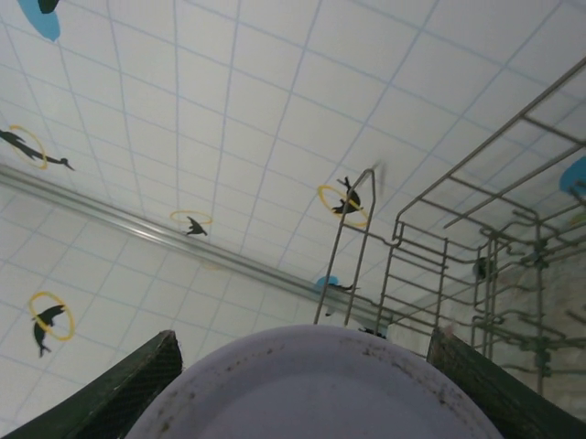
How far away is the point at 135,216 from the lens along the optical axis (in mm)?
793

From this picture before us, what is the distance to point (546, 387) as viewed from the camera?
353 millimetres

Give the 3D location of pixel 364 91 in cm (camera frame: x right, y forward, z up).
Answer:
(7.3, 38.2, 13.8)

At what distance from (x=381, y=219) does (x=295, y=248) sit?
0.217 meters

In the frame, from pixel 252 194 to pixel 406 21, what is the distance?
14.39 inches

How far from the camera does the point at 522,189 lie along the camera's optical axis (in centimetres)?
42.9

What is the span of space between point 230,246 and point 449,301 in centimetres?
45.4

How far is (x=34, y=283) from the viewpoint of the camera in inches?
27.92

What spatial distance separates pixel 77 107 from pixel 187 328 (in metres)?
0.462

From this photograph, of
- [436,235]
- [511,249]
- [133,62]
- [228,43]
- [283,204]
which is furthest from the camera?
[283,204]

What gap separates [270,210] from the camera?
0.633 metres

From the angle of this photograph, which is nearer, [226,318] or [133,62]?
[133,62]

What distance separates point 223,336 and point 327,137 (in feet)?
1.652

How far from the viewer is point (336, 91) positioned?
394 mm

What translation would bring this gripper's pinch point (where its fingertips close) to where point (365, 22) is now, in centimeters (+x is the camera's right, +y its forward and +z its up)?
(6.1, 22.9, 21.5)

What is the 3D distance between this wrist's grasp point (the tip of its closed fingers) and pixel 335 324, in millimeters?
774

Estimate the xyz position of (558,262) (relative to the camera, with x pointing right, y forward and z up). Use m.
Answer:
(0.301, 0.406, -0.049)

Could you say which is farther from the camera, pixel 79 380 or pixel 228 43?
pixel 79 380

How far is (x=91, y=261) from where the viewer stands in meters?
0.756

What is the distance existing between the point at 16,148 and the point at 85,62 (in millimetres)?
368

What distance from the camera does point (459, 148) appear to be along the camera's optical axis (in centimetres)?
40.8

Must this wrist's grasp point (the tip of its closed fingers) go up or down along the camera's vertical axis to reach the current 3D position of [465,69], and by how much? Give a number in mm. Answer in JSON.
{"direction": "up", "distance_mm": 176}

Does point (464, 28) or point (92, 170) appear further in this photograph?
point (92, 170)

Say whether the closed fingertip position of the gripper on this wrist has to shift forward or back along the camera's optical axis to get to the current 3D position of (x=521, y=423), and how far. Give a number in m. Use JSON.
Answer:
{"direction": "back", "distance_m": 0.039}

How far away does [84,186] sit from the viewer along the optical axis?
0.749m

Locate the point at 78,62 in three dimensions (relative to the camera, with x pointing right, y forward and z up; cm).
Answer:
(-28.7, 46.6, 20.7)

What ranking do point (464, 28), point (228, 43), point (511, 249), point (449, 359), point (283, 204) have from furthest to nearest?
point (283, 204)
point (511, 249)
point (228, 43)
point (464, 28)
point (449, 359)
